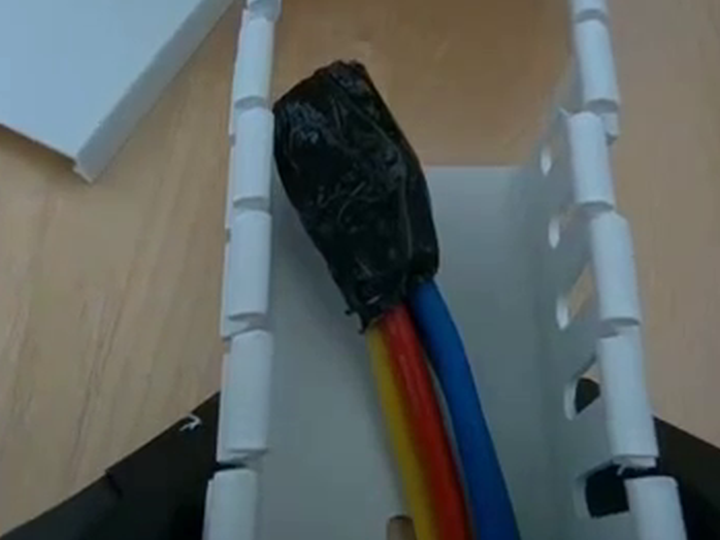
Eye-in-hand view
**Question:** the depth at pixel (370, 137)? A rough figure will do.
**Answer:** 11 centimeters from the camera.

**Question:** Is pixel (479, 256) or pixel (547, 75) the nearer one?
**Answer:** Pixel (479, 256), I think.

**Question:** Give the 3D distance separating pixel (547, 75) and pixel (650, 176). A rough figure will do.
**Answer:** They're about 3 centimeters apart.

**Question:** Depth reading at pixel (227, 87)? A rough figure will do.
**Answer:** Its depth is about 14 centimeters.

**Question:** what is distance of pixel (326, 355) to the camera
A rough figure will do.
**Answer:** Close to 12 centimeters.

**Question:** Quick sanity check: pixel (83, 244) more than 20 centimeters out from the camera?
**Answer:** No.

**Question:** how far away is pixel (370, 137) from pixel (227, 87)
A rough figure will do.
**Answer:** Around 5 centimeters.

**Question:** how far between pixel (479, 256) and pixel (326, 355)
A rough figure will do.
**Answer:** roughly 3 centimeters

